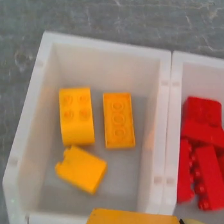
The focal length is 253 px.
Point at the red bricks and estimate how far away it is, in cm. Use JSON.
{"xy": [210, 151], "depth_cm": 25.6}
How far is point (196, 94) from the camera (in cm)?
28.3
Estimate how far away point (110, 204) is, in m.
0.26
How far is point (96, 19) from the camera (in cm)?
33.8
